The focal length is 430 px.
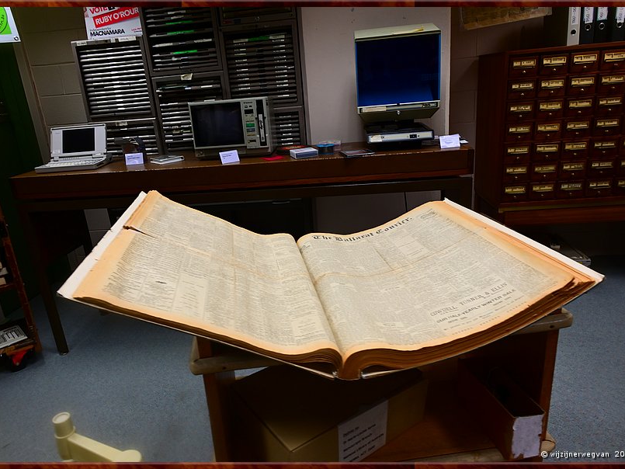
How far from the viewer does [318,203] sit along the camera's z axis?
2473mm

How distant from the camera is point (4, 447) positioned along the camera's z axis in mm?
1355

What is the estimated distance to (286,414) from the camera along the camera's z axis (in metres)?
0.69

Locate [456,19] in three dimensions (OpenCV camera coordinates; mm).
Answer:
(776, -1157, 2319)

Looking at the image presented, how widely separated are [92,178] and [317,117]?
118 centimetres

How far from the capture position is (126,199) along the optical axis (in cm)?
171

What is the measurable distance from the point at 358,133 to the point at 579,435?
1.64m

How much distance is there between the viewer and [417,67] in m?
1.97

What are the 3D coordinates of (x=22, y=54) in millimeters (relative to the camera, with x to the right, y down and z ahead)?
(-1698, -1050, 2427)

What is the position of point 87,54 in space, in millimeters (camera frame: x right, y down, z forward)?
(-1130, -902, 2095)

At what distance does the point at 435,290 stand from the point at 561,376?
1.38 m

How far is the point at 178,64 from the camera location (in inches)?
82.1

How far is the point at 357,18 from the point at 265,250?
187 cm

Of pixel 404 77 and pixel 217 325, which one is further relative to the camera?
pixel 404 77

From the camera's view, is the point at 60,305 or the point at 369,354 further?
the point at 60,305

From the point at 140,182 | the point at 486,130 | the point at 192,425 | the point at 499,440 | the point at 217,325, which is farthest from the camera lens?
the point at 486,130

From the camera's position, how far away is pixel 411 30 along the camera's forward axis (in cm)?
179

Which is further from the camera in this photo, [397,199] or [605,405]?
[397,199]

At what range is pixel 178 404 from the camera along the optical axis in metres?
1.51

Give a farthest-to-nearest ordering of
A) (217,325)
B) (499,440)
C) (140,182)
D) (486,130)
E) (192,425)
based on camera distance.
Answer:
1. (486,130)
2. (140,182)
3. (192,425)
4. (499,440)
5. (217,325)

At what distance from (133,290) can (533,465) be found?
1.24 feet

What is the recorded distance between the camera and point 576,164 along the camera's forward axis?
2.12 metres

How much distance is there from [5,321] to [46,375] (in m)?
0.66
